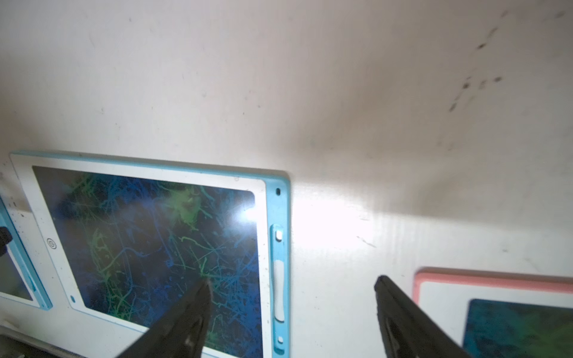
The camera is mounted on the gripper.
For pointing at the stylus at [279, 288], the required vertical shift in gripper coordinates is down.
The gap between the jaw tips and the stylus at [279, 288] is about 7 centimeters.
